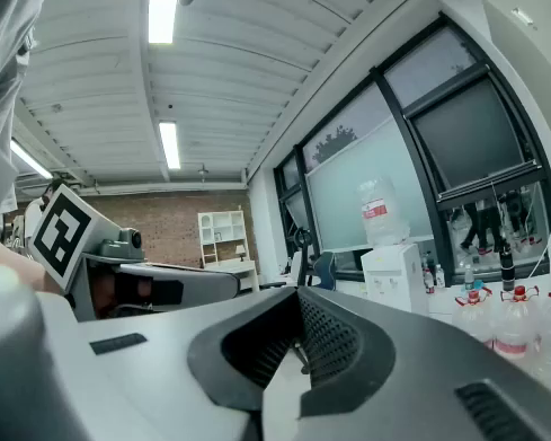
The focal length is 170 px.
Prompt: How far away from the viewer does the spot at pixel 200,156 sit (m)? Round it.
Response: 3.1

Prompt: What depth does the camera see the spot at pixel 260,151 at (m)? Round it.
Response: 3.3

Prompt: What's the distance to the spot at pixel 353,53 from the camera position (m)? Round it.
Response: 1.1

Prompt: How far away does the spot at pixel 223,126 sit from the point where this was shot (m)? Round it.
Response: 2.4

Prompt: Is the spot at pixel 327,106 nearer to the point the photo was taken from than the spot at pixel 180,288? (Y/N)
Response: N.

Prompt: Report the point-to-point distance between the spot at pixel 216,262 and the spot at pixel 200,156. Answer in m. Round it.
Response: 2.2

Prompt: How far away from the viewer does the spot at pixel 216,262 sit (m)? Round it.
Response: 3.7

